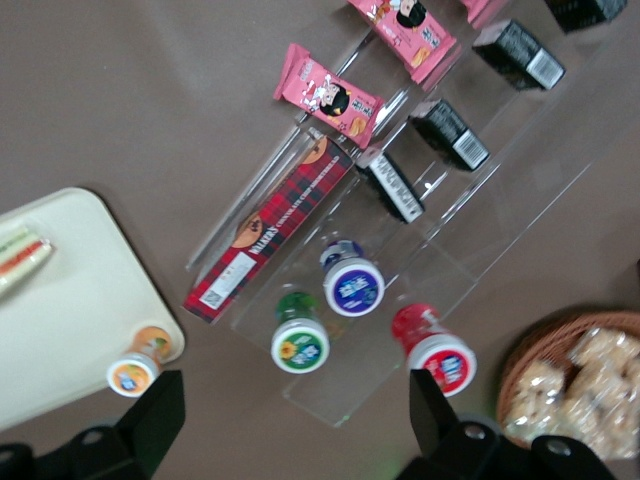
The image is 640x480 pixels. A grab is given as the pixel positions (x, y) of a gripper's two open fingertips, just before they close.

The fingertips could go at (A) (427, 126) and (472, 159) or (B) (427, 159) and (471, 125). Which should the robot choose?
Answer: B

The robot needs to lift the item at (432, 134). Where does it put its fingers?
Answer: [[430, 175], [459, 93]]

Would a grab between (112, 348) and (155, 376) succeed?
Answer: Yes

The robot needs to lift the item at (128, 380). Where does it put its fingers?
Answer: [[108, 363], [170, 367]]

